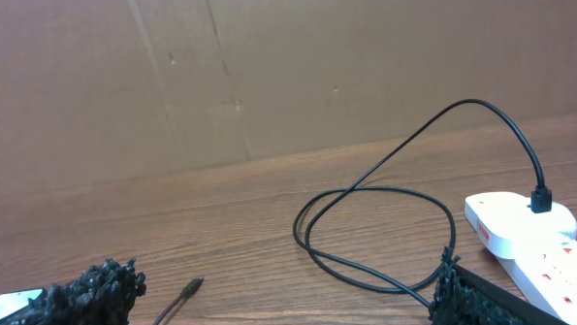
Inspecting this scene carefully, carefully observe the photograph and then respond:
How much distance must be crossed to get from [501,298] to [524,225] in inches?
9.98

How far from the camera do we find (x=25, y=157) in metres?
0.721

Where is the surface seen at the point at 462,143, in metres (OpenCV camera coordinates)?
(0.299, -0.033, 0.541)

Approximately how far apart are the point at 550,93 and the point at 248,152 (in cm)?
56.6

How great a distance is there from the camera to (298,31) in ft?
1.815

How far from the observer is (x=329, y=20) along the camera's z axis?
541 mm

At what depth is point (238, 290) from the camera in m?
0.344

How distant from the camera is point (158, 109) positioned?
2.099ft

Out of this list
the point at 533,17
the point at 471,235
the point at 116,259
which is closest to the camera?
the point at 471,235

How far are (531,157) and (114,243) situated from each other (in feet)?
1.762

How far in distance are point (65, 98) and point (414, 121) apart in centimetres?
71.0

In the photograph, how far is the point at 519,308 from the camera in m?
0.066

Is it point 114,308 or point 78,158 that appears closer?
point 114,308

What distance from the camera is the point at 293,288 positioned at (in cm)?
33.1

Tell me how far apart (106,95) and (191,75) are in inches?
7.57

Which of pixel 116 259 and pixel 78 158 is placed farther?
pixel 78 158

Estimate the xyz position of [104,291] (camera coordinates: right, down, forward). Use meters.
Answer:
(-0.047, 0.033, 0.079)

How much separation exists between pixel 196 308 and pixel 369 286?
7.24 inches

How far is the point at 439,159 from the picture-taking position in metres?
0.506

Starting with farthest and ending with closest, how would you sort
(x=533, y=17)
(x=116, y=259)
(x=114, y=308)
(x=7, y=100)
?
1. (x=7, y=100)
2. (x=533, y=17)
3. (x=116, y=259)
4. (x=114, y=308)

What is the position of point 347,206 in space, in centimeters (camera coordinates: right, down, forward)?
(8.3, 6.2, 44.5)

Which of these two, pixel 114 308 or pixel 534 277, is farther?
pixel 534 277

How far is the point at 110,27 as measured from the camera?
1.917 ft
